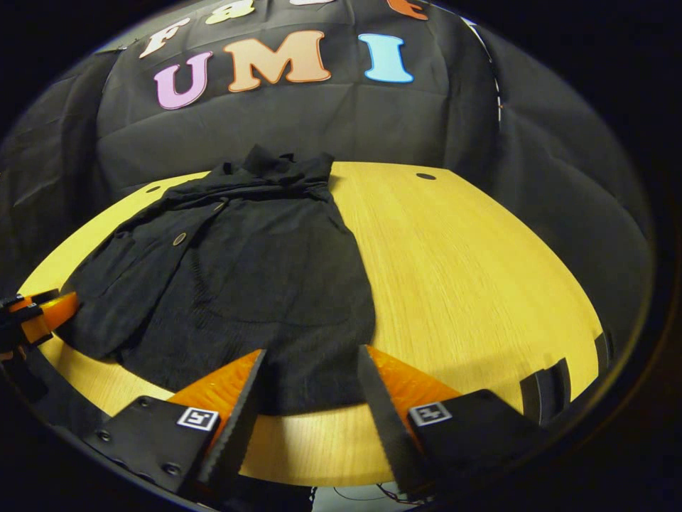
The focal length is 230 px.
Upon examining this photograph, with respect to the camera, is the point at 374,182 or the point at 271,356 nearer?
the point at 271,356

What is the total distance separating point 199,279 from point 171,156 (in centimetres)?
85.7

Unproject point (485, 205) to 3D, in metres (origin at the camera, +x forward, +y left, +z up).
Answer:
(0.425, -0.314, 0.128)

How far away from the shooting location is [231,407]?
68 millimetres

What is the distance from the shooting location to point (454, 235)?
0.299m

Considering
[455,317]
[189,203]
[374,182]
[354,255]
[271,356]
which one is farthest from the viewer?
[374,182]

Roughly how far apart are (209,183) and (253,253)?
22.9 cm

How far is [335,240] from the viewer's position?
0.861 ft

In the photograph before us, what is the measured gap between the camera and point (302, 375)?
0.428ft

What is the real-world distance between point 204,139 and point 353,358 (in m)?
0.913

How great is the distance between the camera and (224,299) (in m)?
0.183

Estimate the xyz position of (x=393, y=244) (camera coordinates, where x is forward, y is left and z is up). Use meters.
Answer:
(0.267, -0.061, 0.015)

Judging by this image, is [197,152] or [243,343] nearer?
[243,343]

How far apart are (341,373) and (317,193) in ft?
1.010

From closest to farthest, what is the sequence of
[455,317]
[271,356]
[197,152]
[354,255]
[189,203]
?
1. [271,356]
2. [455,317]
3. [354,255]
4. [189,203]
5. [197,152]

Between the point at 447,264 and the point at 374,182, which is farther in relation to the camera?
the point at 374,182

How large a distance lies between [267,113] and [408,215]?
25.31 inches

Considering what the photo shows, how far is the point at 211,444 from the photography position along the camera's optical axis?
0.041 metres

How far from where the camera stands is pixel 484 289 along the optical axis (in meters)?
0.209

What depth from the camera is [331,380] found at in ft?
0.425

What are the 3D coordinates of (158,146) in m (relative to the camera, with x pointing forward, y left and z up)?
(0.632, 0.695, 0.544)

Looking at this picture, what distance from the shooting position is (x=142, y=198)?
478 millimetres
